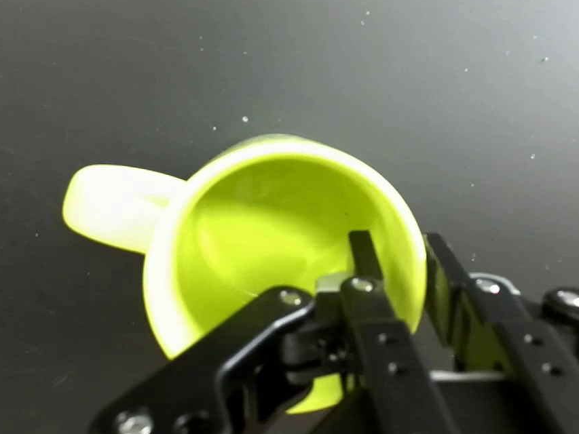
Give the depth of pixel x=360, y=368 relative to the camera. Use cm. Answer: 9 cm.
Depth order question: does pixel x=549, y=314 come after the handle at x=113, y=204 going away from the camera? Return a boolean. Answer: False
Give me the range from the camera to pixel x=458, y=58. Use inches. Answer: 9 in.
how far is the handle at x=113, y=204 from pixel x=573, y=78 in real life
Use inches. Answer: 9 in.
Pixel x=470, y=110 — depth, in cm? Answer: 24 cm.
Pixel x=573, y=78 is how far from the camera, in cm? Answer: 24 cm.
